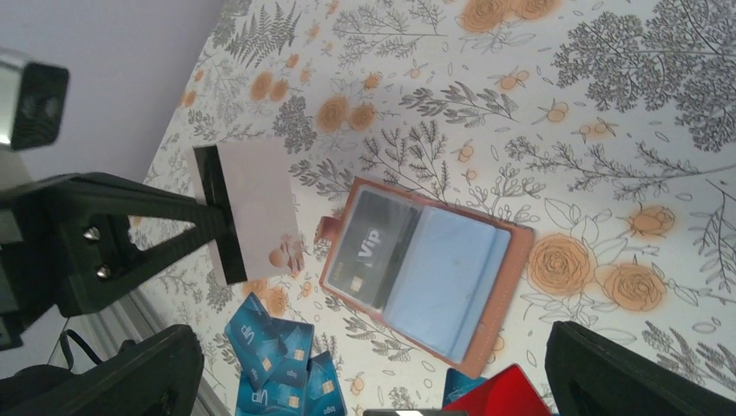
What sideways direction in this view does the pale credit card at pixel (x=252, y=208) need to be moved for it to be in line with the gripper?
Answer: right
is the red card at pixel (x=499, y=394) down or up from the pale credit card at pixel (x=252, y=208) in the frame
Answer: down
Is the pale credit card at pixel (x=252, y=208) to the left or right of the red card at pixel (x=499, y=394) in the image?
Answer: left
